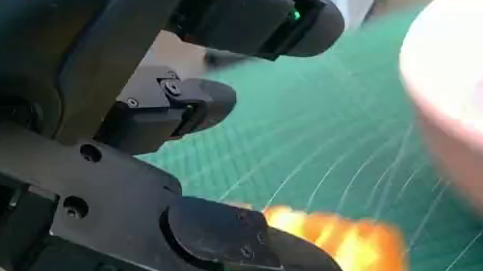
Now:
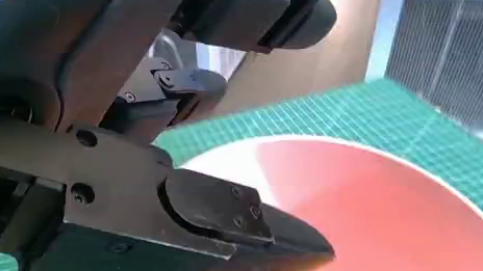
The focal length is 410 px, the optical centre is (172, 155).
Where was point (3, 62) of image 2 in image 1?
on the gripper
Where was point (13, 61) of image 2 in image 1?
on the gripper
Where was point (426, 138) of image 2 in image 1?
out of view
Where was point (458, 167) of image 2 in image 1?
out of view
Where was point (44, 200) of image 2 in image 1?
on the gripper
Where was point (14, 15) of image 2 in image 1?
on the gripper
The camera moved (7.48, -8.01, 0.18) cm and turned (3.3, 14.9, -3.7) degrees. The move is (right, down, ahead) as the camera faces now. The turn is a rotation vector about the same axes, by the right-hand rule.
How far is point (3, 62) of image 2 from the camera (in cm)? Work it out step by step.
In image 1: it moves with the camera, so can't triangulate
Depth by eye ≈ 5.9 cm
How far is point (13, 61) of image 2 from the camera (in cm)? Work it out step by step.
In image 1: it moves with the camera, so can't triangulate
Depth by eye ≈ 6.0 cm
